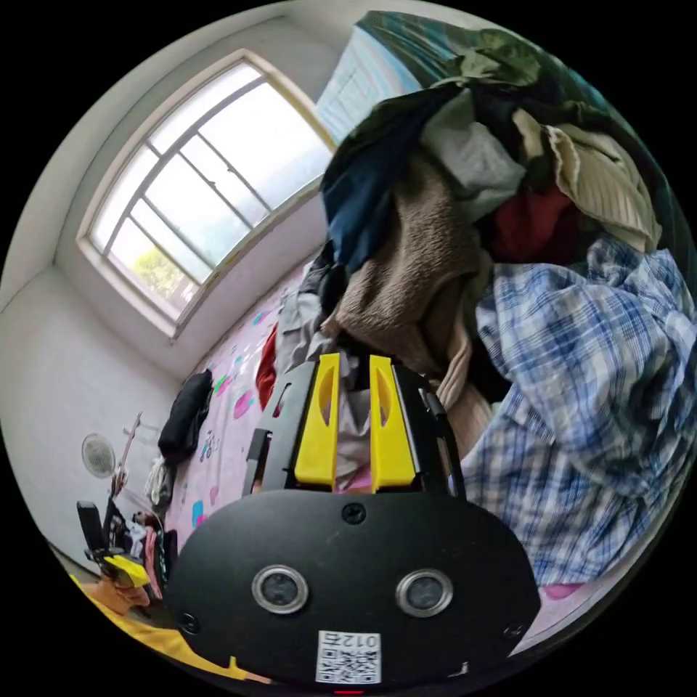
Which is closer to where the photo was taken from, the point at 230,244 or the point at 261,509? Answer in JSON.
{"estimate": "point at 261,509"}

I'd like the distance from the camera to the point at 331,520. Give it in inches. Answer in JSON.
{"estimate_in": 1.7}

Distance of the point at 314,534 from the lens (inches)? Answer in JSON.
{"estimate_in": 1.5}

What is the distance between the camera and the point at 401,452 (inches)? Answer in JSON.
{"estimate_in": 2.6}

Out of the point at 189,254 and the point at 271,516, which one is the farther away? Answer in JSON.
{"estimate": "point at 189,254"}

